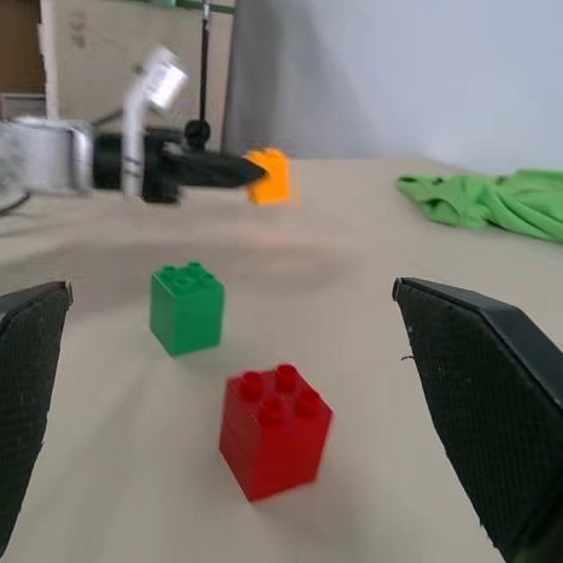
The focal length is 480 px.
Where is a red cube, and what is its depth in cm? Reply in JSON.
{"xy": [276, 418], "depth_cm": 17.1}
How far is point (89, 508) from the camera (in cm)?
17.7
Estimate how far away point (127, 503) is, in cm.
18.0
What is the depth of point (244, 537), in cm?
17.1
